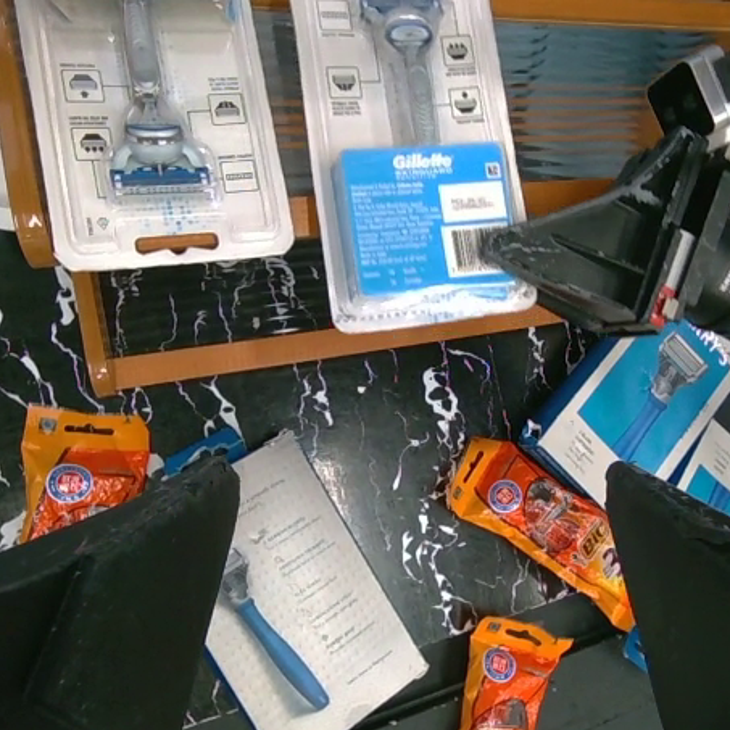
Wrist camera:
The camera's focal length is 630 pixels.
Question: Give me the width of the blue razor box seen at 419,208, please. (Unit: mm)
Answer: roughly 81 millimeters

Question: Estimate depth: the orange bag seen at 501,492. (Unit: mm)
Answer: roughly 477 millimeters

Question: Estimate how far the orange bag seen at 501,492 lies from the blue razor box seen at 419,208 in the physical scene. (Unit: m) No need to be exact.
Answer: roughly 0.25 meters

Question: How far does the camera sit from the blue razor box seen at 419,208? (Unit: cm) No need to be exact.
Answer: roughly 29 centimeters

